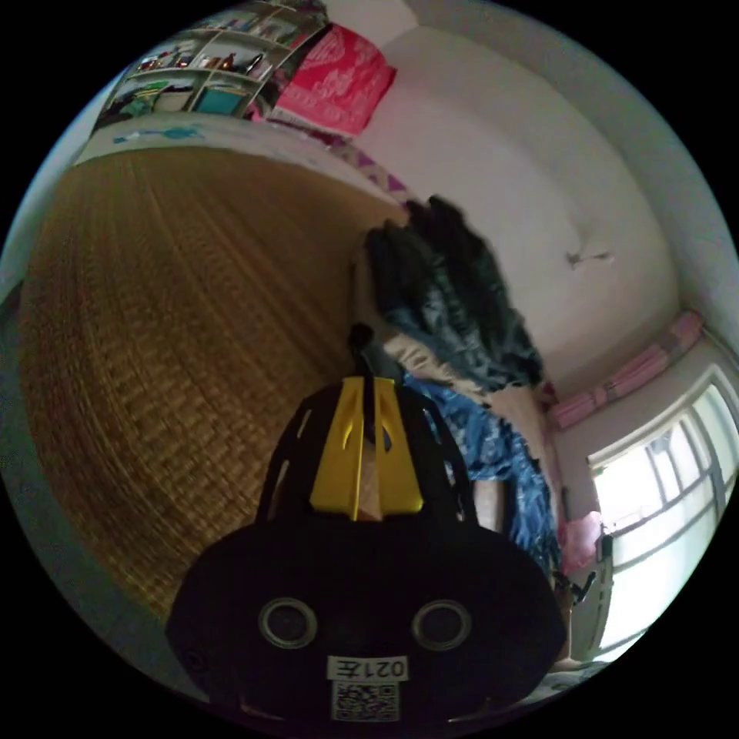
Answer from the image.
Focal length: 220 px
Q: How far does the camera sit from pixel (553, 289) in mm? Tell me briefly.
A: Around 1541 millimetres.
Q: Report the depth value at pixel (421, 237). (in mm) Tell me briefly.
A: 399 millimetres or so.
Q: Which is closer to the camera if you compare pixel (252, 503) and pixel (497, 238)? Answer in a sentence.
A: It's pixel (252, 503).
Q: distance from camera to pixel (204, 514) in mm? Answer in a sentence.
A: I'd estimate 151 millimetres.
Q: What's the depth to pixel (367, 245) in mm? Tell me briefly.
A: Approximately 500 millimetres.
